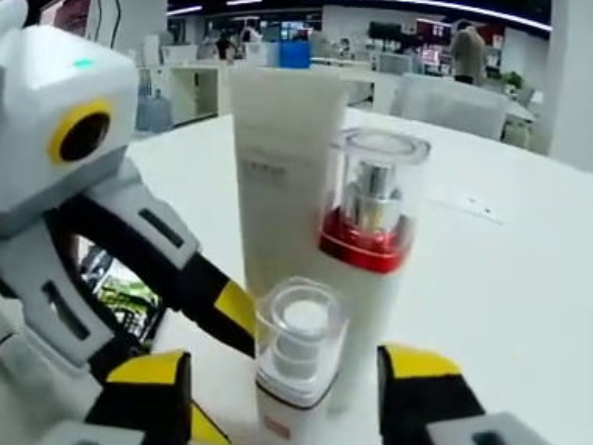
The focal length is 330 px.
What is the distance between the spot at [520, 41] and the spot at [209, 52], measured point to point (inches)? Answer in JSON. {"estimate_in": 190.9}
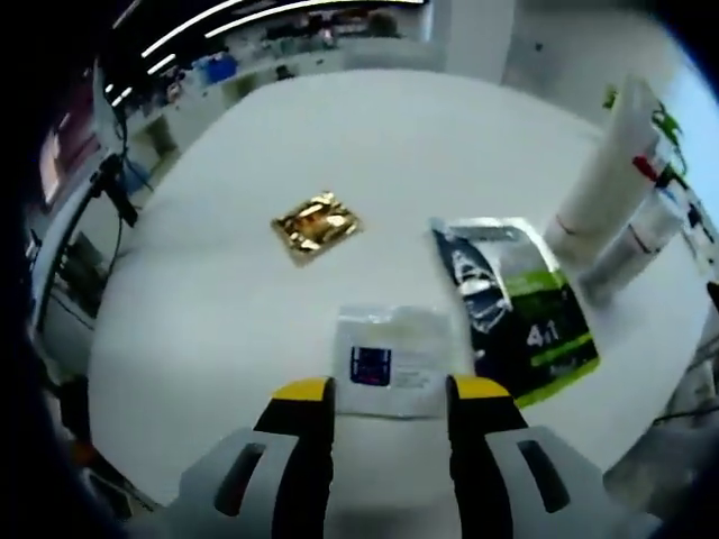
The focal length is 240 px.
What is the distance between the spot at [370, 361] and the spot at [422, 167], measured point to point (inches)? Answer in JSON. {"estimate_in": 8.4}
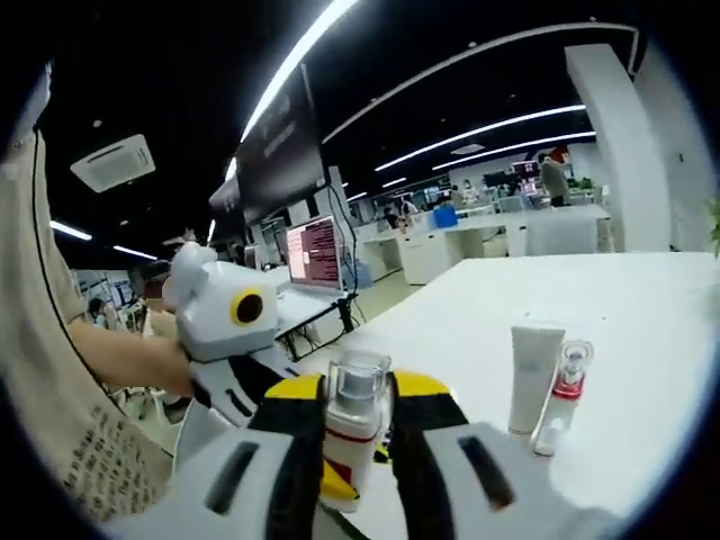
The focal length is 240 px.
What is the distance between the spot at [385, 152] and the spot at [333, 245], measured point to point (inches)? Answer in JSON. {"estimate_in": 189.1}
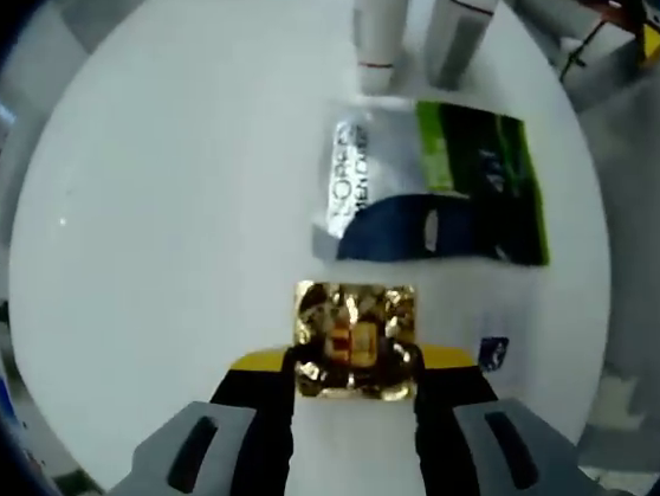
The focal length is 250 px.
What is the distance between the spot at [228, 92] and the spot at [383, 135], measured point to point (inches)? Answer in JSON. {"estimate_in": 5.3}
